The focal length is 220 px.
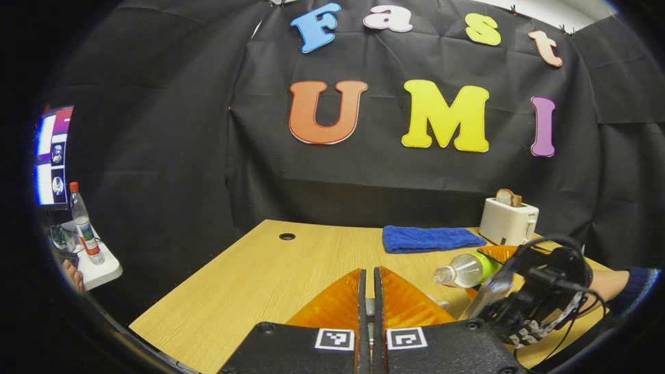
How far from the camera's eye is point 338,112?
0.776 m

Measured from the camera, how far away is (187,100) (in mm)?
626

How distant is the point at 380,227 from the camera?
76.8cm

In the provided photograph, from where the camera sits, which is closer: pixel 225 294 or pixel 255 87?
pixel 225 294

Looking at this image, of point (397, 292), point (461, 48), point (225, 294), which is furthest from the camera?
point (461, 48)

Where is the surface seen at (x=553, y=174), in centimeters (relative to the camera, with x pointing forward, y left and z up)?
(56.5, -91.6, 5.1)

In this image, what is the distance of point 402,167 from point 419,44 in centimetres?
61.3

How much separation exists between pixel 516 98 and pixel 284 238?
42.01 inches

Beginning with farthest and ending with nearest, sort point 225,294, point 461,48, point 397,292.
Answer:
point 461,48, point 225,294, point 397,292

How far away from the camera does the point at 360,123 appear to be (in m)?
0.757

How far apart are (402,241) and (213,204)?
703mm

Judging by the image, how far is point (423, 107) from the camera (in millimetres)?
696

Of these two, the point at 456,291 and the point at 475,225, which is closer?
the point at 456,291

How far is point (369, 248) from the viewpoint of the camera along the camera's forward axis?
1.973 ft

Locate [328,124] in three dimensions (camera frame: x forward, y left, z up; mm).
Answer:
(782, 19, 261)

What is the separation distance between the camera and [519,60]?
0.542 m

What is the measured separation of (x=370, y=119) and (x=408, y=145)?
0.176m

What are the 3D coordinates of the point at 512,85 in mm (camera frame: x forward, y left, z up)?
(579, -726, 480)

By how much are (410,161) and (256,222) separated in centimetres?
67.0

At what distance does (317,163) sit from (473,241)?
2.019ft

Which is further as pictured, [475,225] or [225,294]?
[475,225]

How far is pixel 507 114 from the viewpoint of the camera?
605 millimetres

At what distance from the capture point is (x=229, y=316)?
0.281 metres
